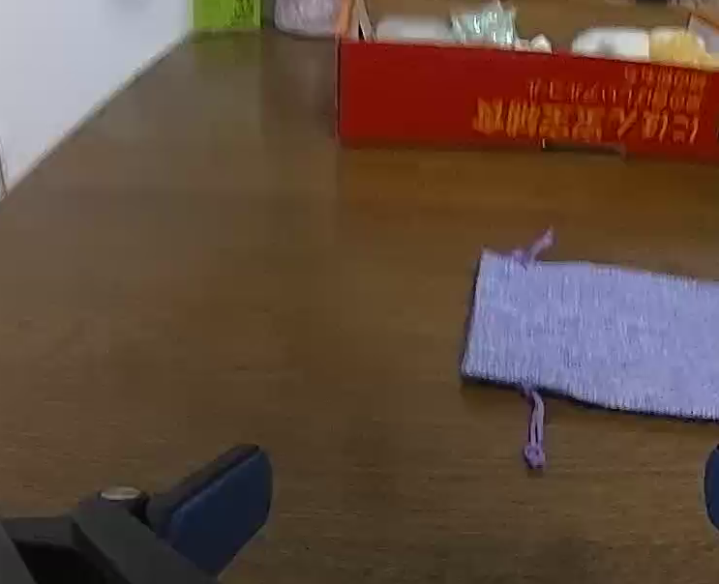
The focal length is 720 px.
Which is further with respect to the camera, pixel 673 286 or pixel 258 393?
pixel 673 286

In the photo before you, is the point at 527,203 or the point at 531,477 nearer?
the point at 531,477

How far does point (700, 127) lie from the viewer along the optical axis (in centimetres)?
43.6

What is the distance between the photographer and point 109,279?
32.8 centimetres

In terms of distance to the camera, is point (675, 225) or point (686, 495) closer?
point (686, 495)

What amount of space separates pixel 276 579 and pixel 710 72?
1.309 feet

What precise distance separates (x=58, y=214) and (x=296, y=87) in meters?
0.238

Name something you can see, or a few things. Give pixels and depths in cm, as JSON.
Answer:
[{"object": "red box", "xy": [565, 105], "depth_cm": 43.2}]

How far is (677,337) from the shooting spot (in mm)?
282

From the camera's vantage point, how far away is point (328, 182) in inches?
16.25

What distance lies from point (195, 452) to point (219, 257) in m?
0.126

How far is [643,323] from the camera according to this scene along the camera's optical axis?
290 millimetres

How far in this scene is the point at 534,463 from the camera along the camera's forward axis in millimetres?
233

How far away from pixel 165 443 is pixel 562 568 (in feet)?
0.457

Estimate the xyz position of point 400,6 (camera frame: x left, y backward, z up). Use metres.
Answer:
(-0.030, -0.603, 0.251)

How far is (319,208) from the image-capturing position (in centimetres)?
38.5

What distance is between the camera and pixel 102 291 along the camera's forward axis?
321mm

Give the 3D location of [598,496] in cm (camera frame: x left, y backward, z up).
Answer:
(-7.7, -22.2, -6.8)
